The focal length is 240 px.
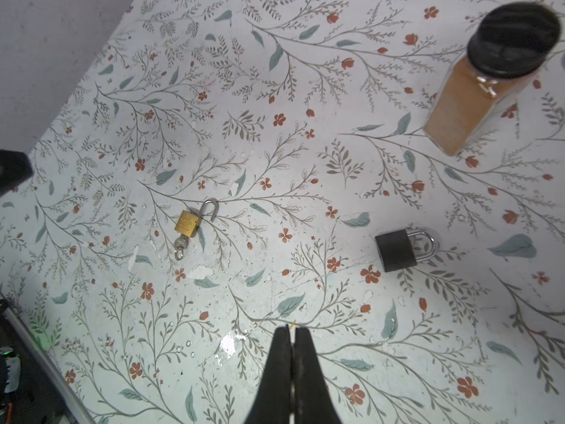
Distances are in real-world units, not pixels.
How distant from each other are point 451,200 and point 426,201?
2.1 centimetres

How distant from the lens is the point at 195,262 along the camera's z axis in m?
0.282

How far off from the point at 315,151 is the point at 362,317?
168mm

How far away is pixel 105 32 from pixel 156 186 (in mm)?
409

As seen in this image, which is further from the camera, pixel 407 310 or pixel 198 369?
pixel 198 369

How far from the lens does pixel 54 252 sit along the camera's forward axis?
351 mm

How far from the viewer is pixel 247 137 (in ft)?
0.988

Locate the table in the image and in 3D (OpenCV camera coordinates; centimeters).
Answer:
[323,294], at (4.1, 7.5, 23.2)

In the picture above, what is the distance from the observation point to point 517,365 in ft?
0.583

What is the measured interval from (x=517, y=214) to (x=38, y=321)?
0.558 m

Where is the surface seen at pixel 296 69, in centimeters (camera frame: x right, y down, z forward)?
(1.8, -17.3, 30.3)

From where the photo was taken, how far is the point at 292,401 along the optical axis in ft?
0.221

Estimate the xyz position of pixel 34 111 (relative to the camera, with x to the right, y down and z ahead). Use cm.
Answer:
(-46.6, -17.8, 46.5)

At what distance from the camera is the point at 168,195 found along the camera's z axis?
31.7cm

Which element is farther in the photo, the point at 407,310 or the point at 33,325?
the point at 33,325

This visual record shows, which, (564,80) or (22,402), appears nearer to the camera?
(564,80)

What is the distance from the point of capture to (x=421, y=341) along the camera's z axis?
20.0cm

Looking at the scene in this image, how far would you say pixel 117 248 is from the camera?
32.0 centimetres
